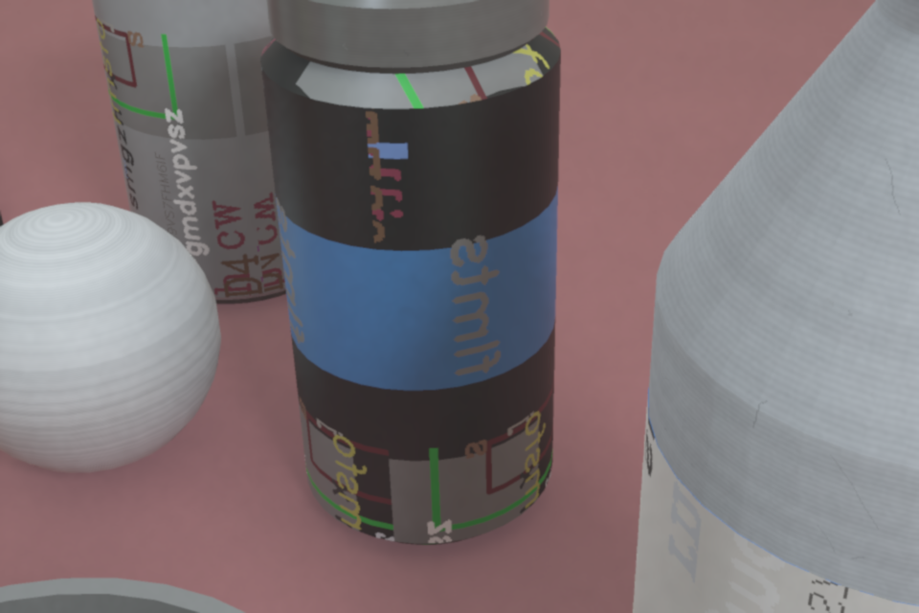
closer to viewer the spot at pixel column 436, row 195 vs the ball @ column 100, row 337 ... The spot at pixel column 436, row 195.
range to the spot at pixel column 755, row 79 ... 21.1 in.
closest to lens, the spot at pixel column 221, row 318 or the spot at pixel column 773, row 591 ... The spot at pixel column 773, row 591.
the spot at pixel column 298, row 452 depth (from camera) ... 12.8 in.
the spot at pixel column 190, row 121 depth value ... 13.9 in.
the ball @ column 100, row 337 / the spot at pixel column 221, row 318 distance ... 3.9 in.
